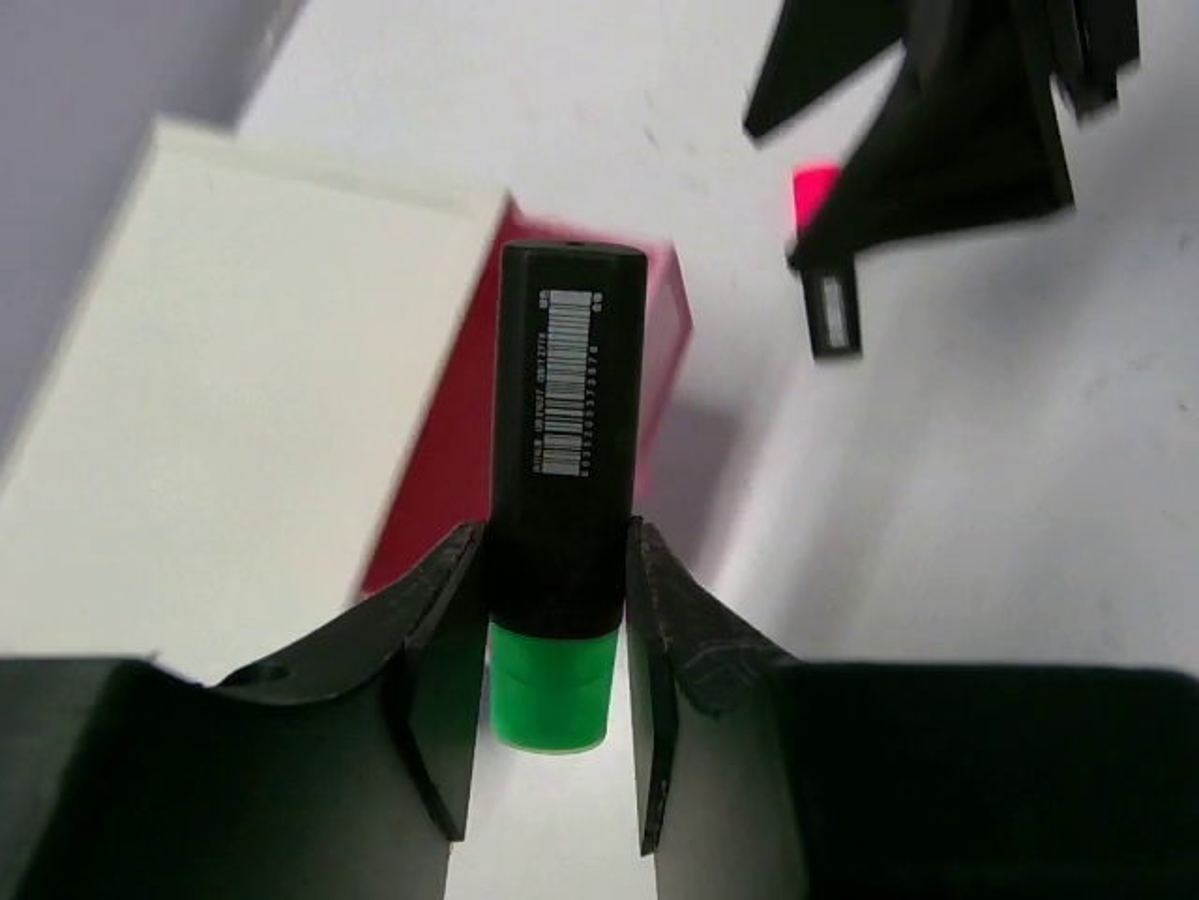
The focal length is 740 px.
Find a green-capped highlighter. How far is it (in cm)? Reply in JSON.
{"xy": [568, 469], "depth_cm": 12.8}
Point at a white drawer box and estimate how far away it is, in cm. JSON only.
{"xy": [225, 394], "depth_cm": 27.4}
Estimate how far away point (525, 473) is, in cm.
12.9
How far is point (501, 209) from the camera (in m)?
0.262
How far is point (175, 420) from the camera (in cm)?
27.7
